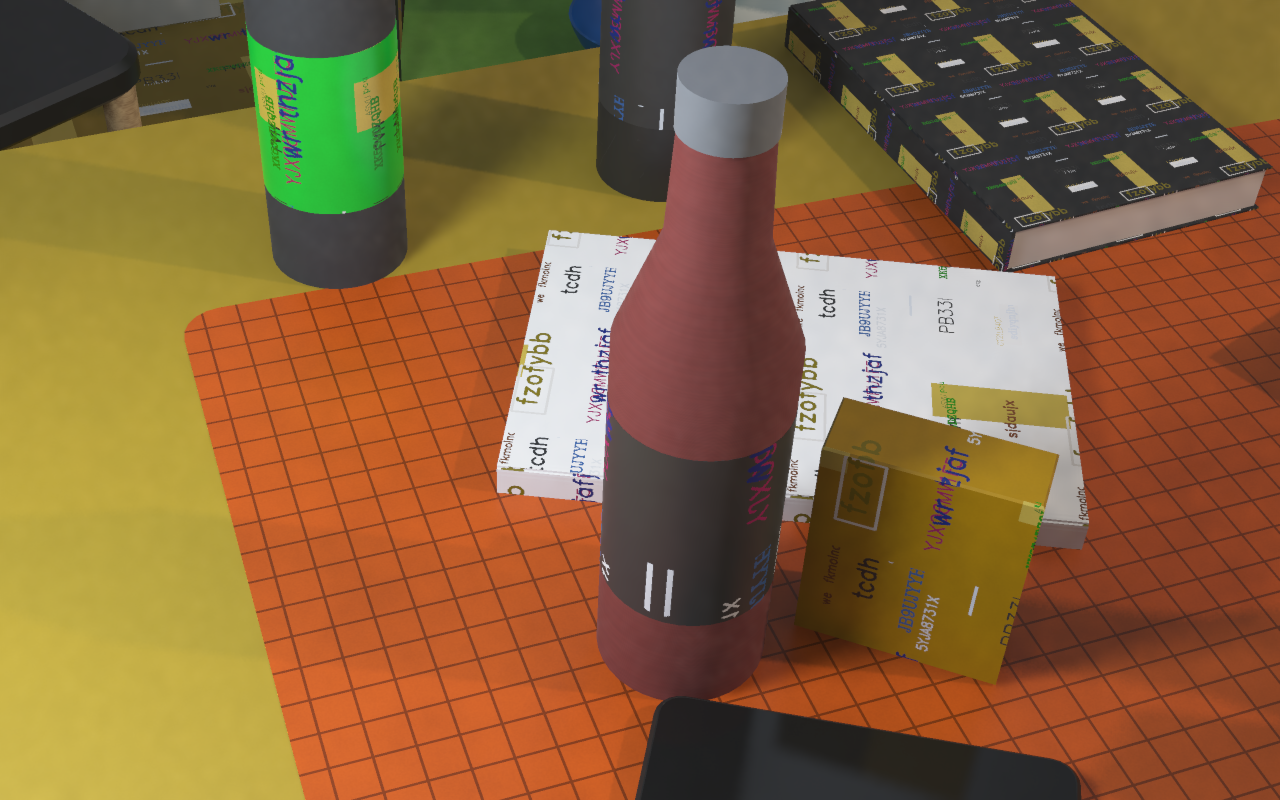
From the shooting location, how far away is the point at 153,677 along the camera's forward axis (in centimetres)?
60.5

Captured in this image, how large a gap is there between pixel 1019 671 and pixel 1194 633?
7.1 cm

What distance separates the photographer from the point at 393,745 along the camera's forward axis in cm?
58.8

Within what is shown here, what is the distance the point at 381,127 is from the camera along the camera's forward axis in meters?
0.728

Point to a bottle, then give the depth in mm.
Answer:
[702, 399], 515 mm

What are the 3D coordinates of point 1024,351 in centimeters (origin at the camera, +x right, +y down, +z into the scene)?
(16.1, -2.0, 73.7)

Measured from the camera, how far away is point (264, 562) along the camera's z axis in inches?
25.47

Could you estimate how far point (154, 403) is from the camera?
70.9 cm

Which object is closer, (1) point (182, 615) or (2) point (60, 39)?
(1) point (182, 615)

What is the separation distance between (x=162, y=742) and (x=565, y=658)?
0.139 m

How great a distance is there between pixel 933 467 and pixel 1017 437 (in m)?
0.136

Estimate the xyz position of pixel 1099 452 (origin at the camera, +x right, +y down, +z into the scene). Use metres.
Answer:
(0.186, 0.021, 0.712)

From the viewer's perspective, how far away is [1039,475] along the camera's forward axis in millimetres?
572

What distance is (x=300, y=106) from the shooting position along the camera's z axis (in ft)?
2.320

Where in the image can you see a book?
(1025, 122)

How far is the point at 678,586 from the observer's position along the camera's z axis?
1.865 ft

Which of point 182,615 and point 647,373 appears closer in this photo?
point 647,373

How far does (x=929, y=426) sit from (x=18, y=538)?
0.335 m

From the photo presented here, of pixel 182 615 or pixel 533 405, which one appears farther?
pixel 533 405
